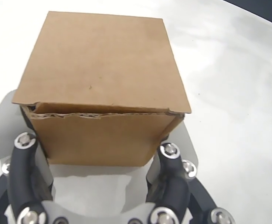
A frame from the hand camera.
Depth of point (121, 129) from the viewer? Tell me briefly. 9.9 centimetres.
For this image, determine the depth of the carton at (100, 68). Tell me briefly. Depth: 9.3 centimetres.
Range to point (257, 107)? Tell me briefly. Estimated at 23.8 centimetres.
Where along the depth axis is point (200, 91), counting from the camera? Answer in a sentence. The camera is 22.8 centimetres from point (200, 91).
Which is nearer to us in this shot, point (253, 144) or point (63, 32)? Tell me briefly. Looks like point (63, 32).
